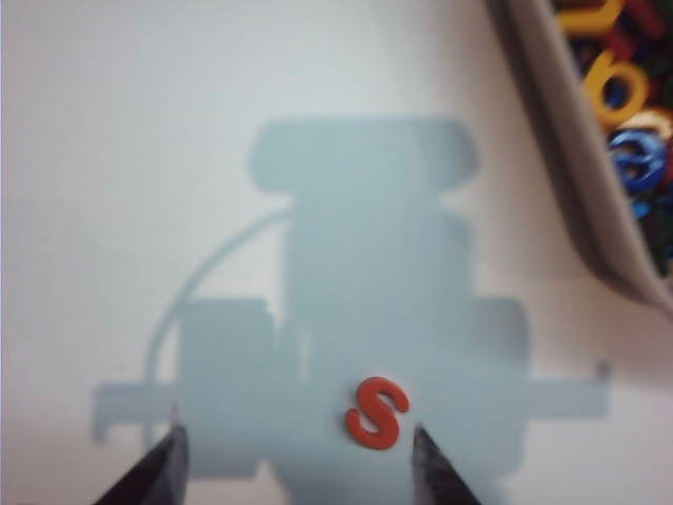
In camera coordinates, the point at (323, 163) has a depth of 0.189 m.
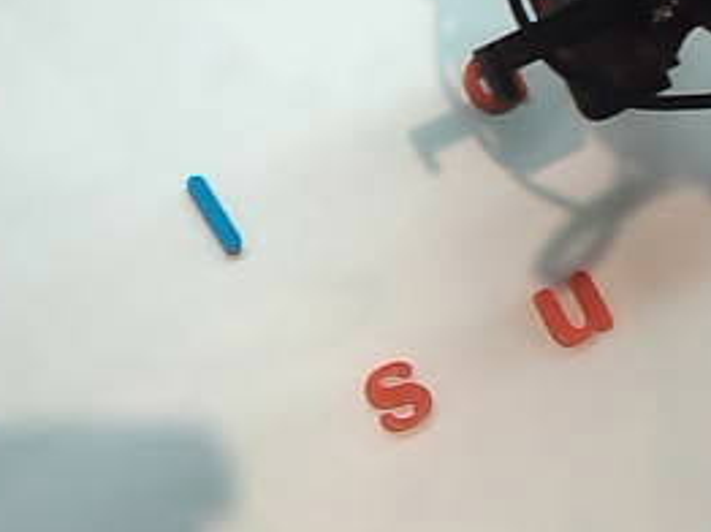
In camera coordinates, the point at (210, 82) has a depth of 0.455 m.
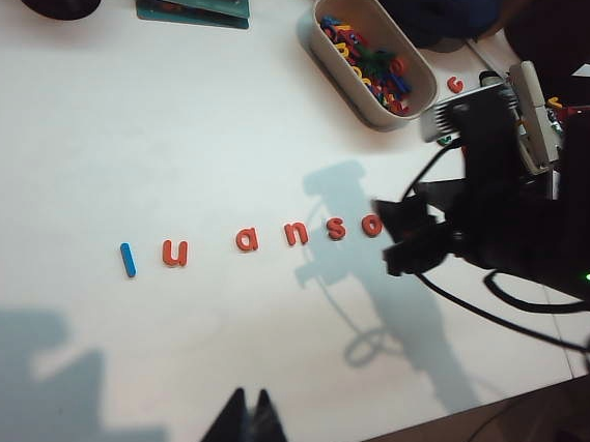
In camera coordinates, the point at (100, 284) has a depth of 0.416 m.
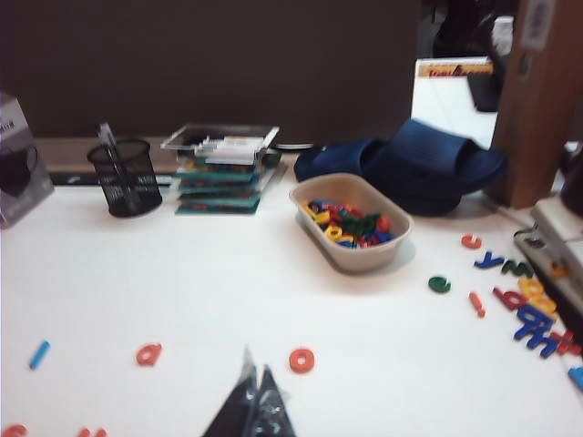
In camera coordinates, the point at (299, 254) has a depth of 0.542 m.
